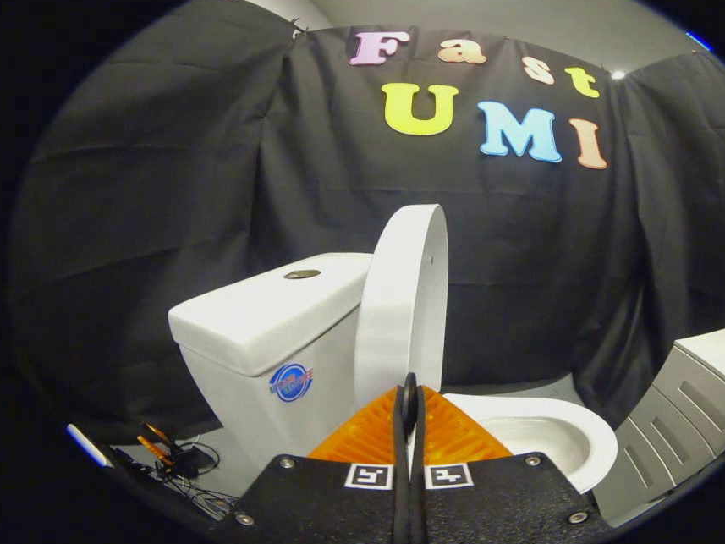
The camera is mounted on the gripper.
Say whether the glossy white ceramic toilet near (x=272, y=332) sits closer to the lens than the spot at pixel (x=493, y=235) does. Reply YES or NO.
YES
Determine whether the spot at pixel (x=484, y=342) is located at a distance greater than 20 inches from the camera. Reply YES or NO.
YES
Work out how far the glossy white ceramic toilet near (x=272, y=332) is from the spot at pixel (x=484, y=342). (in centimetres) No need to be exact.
102 centimetres
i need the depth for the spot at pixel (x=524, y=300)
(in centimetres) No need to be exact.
95 centimetres
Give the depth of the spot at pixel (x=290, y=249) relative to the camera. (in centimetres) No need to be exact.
99 centimetres
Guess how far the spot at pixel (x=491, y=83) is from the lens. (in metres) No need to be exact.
0.81 metres
